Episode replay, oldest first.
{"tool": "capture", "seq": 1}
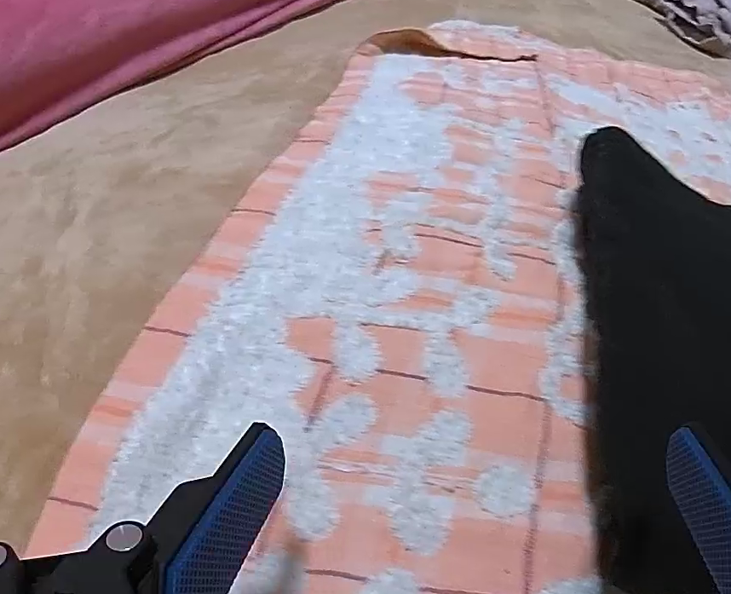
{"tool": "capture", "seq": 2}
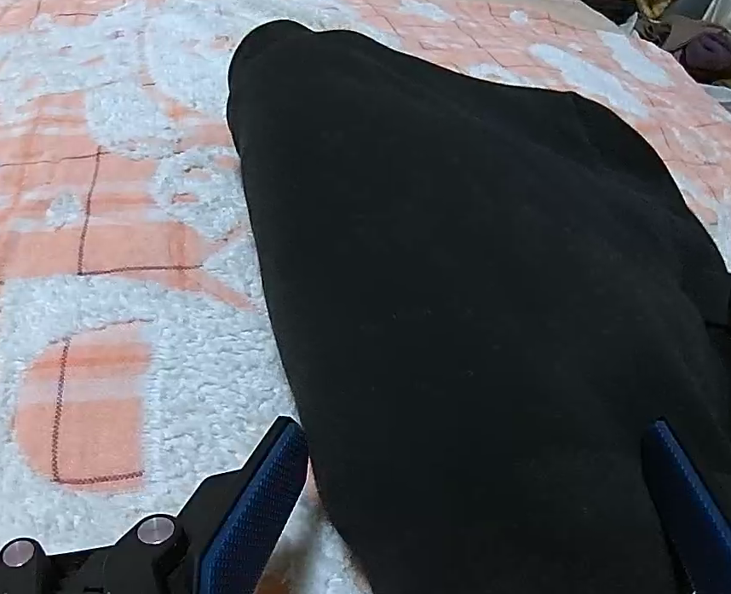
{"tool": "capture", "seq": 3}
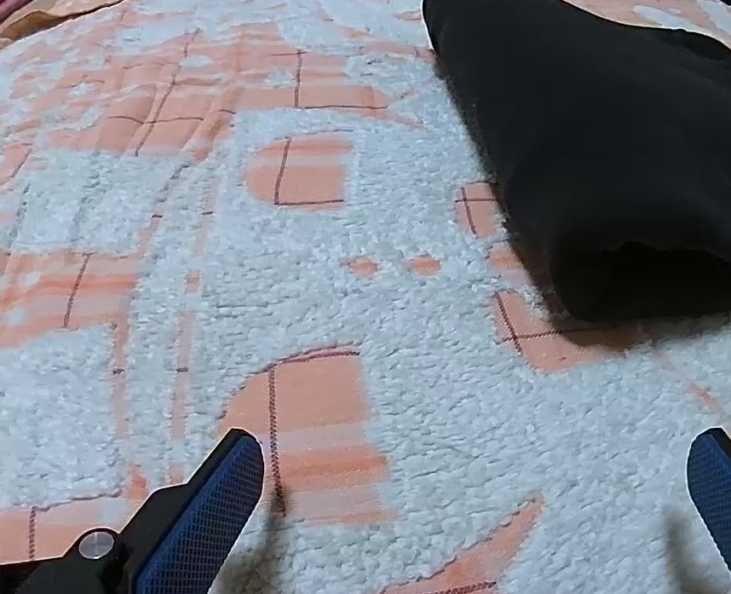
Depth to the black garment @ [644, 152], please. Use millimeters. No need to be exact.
It's roughly 148 mm from the lens.

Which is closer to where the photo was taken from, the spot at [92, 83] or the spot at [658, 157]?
The spot at [658, 157] is nearer the lens.

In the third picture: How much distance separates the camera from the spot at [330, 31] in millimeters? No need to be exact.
338 mm or so.

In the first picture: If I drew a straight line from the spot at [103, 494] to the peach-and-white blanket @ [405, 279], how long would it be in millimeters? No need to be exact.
Roughly 146 mm in a straight line.

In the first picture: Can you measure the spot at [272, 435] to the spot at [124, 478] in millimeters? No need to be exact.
About 74 mm apart.

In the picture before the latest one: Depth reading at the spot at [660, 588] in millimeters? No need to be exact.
89 mm.

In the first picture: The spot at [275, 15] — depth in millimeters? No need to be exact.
Around 471 mm.

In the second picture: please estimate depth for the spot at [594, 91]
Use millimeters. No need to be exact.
I'd say 401 mm.

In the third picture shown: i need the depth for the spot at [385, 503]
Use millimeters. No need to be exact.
Roughly 129 mm.

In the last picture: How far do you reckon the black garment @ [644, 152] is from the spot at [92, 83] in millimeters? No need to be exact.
About 322 mm.

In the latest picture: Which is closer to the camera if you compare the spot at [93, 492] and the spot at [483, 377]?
Looks like the spot at [93, 492].

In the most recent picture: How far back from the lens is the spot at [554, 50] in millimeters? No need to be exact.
Its depth is about 189 mm.

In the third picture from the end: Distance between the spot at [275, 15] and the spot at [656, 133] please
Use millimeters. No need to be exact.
Around 378 mm, point to point.

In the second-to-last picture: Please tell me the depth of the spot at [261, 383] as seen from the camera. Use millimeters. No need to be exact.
Estimated at 162 mm.

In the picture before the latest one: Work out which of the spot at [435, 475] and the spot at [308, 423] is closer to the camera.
The closer one is the spot at [435, 475].

